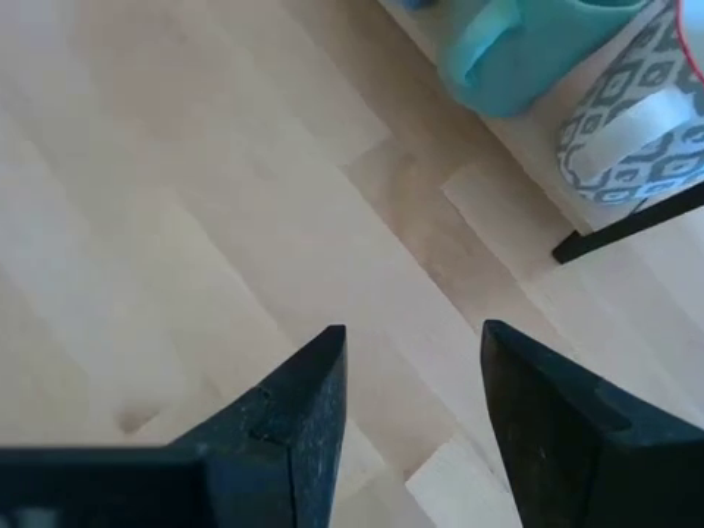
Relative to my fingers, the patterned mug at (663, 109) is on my right.
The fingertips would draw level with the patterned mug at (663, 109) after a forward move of 12 cm.
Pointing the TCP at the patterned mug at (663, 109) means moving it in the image up.
